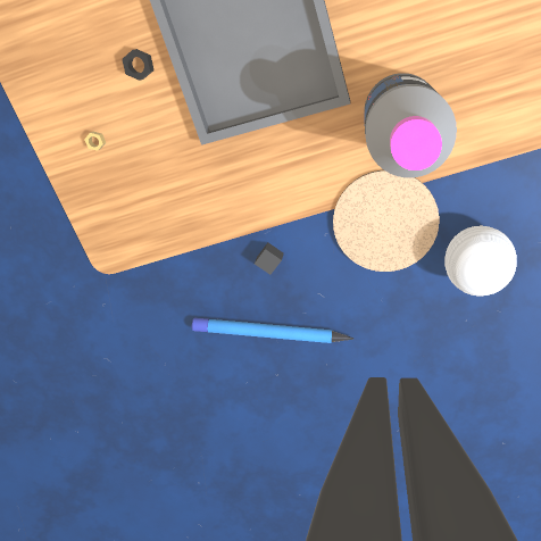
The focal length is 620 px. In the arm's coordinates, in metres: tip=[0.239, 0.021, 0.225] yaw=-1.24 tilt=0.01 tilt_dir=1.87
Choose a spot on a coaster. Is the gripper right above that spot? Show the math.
Coaster: at (385, 221)
Going straight down, the gripper lands at: (369, 144)
Gap right in the image ~ 0.017 m
Gap up in the image ~ -0.080 m
Image right, in the arm's axes = (cos(yaw), sin(yaw)) = (cos(-1.24), sin(-1.24)) = (0.325, -0.946)
Image up, in the arm's axes = (-sin(yaw), cos(yaw)) = (0.946, 0.325)
Move = gap right * image right + gap up * image up = 0.017 * (0.325, -0.946) + (-0.080) * (0.946, 0.325) = (-0.070, -0.042) m
New position = tip + move = (0.239, 0.021) + (-0.070, -0.042) = (0.169, -0.021) m
Distance to move = sqrt((-0.070)**2 + (-0.042)**2) = 0.082 m
Lined up (within 0.02 m)? 0.082 >= 0.02, so no
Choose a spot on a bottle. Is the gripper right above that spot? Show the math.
Bottle: at (408, 126)
Going straight down, the gripper lands at: (369, 144)
Gap right in the image ~ 0.022 m
Gap up in the image ~ 0.018 m
Image right, in the arm's axes = (cos(yaw), sin(yaw)) = (cos(-1.24), sin(-1.24)) = (0.325, -0.946)
Image up, in the arm's axes = (-sin(yaw), cos(yaw)) = (0.946, 0.325)
Move = gap right * image right + gap up * image up = 0.022 * (0.325, -0.946) + 0.018 * (0.946, 0.325) = (0.024, -0.015) m
New position = tip + move = (0.239, 0.021) + (0.024, -0.015) = (0.263, 0.006) m
Distance to move = sqrt(0.024**2 + (-0.015)**2) = 0.028 m
Lined up (within 0.02 m)? 0.028 >= 0.02, so no
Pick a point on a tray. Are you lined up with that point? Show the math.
Tray: at (251, 61)
Going straight down, the gripper lands at: (369, 144)
Gap right in the image ~ -0.087 m
Gap up in the image ~ 0.045 m
Image right, in the arm's axes = (cos(yaw), sin(yaw)) = (cos(-1.24), sin(-1.24)) = (0.325, -0.946)
Image up, in the arm's axes = (-sin(yaw), cos(yaw)) = (0.946, 0.325)
Move = gap right * image right + gap up * image up = -0.087 * (0.325, -0.946) + 0.045 * (0.946, 0.325) = (0.014, 0.097) m
New position = tip + move = (0.239, 0.021) + (0.014, 0.097) = (0.253, 0.118) m
Distance to move = sqrt(0.014**2 + 0.097**2) = 0.098 m
Lined up (within 0.02 m)? 0.098 >= 0.02, so no
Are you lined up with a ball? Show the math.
Ball: at (481, 260)
Going straight down, the gripper lands at: (369, 144)
Gap right in the image ~ 0.089 m
Gap up in the image ~ -0.096 m
Image right, in the arm's axes = (cos(yaw), sin(yaw)) = (cos(-1.24), sin(-1.24)) = (0.325, -0.946)
Image up, in the arm's axes = (-sin(yaw), cos(yaw)) = (0.946, 0.325)
Move = gap right * image right + gap up * image up = 0.089 * (0.325, -0.946) + (-0.096) * (0.946, 0.325) = (-0.062, -0.115) m
New position = tip + move = (0.239, 0.021) + (-0.062, -0.115) = (0.177, -0.094) m
Distance to move = sqrt((-0.062)**2 + (-0.115)**2) = 0.131 m
Lined up (within 0.02 m)? 0.131 >= 0.02, so no
